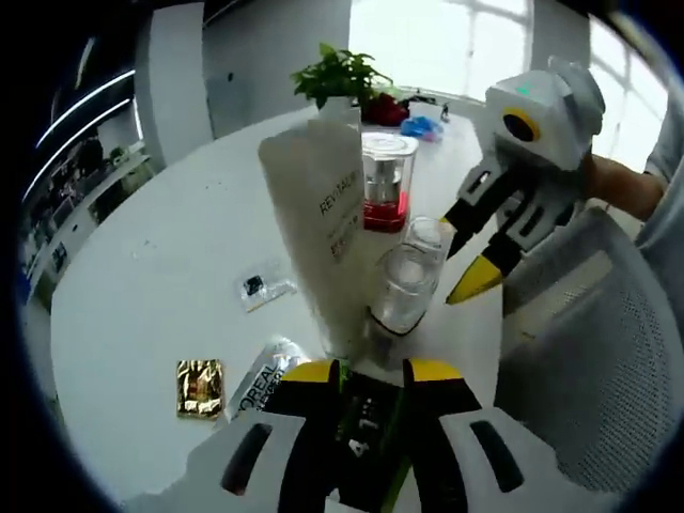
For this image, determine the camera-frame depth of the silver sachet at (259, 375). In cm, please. 17.0
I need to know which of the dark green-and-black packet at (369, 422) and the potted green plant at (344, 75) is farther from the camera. potted green plant
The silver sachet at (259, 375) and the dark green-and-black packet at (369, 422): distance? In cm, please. 10.4
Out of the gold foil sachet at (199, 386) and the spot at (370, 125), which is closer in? gold foil sachet at (199, 386)
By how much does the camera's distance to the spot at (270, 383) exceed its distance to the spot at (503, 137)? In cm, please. 4.5
